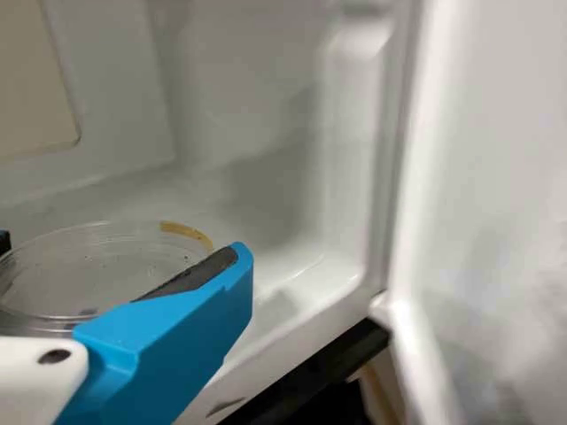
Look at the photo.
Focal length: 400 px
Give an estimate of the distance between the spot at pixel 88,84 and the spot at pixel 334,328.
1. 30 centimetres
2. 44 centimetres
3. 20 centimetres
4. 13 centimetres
1. 30 centimetres
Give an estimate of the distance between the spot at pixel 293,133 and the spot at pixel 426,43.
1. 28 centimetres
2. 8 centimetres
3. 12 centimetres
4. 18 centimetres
3. 12 centimetres
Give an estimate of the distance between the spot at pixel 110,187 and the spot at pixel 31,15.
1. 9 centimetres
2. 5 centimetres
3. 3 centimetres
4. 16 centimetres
4. 16 centimetres
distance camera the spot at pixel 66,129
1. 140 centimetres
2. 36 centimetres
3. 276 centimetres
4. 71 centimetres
2. 36 centimetres
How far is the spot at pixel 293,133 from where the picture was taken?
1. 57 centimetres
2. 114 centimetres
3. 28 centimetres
3. 28 centimetres
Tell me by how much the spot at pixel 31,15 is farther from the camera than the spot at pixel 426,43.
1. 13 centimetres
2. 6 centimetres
1. 13 centimetres
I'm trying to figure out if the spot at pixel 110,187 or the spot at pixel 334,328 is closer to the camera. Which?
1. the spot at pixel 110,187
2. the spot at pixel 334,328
2. the spot at pixel 334,328
